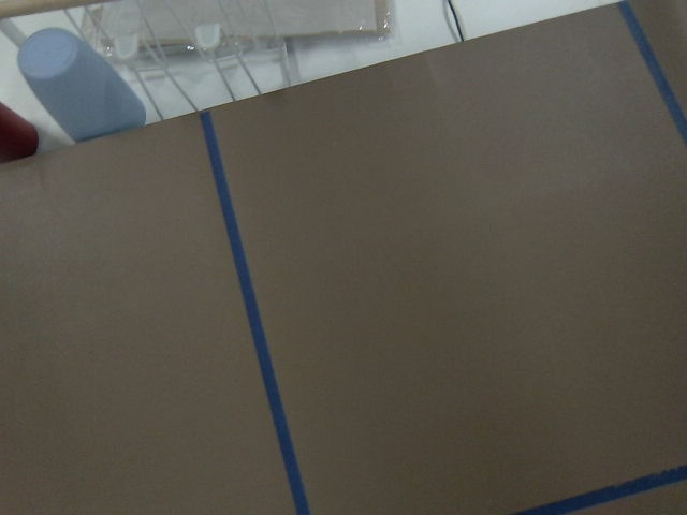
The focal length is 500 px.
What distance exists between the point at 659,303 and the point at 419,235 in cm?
20.1

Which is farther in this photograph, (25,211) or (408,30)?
(408,30)

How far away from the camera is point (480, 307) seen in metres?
0.409

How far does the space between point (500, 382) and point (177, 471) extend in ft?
0.870

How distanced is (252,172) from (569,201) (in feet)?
0.902

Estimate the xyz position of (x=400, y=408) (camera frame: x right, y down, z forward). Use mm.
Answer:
(45, 117, 396)

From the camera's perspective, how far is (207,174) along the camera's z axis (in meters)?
0.446

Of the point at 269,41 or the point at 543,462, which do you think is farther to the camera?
the point at 269,41

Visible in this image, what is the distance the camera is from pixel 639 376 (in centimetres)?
39.2

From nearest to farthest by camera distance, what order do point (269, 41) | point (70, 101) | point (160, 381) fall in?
point (160, 381) → point (70, 101) → point (269, 41)

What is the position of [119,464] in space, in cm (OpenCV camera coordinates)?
(-17.9, 16.3, 39.8)

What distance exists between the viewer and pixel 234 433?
398mm

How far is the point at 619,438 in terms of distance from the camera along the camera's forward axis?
383 millimetres

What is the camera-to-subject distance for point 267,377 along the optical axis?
1.332 ft

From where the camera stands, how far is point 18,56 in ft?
1.385

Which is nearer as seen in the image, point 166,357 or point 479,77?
point 166,357

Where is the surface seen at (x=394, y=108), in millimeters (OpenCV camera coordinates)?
(46, -137, 451)

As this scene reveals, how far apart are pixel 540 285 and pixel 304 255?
7.77 inches

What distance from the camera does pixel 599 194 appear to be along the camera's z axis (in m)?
0.424

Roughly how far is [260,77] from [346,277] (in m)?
0.288

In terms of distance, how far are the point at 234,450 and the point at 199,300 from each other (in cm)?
12.4

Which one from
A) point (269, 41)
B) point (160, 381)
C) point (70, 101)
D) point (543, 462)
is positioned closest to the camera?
point (543, 462)

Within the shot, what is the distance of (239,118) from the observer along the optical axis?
1.497 feet
